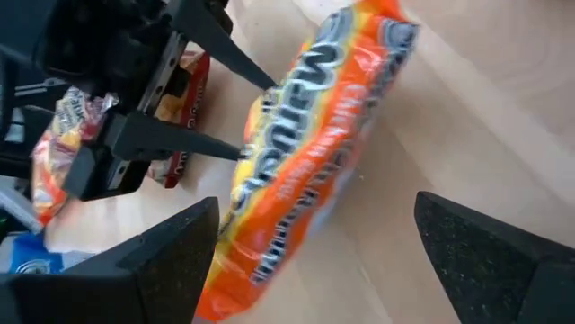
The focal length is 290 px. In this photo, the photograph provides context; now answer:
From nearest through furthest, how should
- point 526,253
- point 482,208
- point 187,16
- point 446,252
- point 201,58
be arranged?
1. point 526,253
2. point 446,252
3. point 482,208
4. point 187,16
5. point 201,58

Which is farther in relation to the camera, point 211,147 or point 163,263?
point 211,147

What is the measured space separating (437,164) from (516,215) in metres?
0.033

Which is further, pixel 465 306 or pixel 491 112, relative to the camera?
pixel 491 112

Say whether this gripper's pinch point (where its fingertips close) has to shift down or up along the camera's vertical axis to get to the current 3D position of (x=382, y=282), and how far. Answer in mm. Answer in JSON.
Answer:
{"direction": "down", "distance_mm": 34}

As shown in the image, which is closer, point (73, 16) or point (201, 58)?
point (73, 16)

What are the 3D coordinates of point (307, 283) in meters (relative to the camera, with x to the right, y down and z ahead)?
(0.010, 0.062, 0.151)

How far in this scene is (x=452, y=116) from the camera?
0.415 feet

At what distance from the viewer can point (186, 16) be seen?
0.170 meters

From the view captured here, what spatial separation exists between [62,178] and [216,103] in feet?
0.925

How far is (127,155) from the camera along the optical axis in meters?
0.176

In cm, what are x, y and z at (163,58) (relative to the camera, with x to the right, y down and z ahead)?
(-7.7, -6.5, 18.1)

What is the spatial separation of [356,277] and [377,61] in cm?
9.5

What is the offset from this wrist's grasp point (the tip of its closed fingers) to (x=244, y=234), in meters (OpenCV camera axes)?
(-0.027, 0.009, 0.006)

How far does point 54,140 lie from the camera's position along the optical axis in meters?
0.367

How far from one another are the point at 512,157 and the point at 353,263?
78 millimetres

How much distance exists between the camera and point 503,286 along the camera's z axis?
0.224 ft

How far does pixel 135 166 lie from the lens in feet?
0.691

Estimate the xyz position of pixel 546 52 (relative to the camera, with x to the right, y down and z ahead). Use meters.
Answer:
(0.098, -0.042, 0.110)

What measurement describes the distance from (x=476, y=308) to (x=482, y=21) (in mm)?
118

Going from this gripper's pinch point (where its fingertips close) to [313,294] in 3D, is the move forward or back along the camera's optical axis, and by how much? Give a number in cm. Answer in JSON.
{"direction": "forward", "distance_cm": 3.9}

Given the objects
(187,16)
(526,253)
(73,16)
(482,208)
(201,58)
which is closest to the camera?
(526,253)

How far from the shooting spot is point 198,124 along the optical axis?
10.02 inches

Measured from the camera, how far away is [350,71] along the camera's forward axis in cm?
10.6

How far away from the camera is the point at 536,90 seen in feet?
0.360

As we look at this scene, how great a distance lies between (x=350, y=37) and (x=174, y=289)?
9.9 cm

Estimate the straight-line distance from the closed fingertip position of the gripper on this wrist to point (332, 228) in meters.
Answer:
0.045
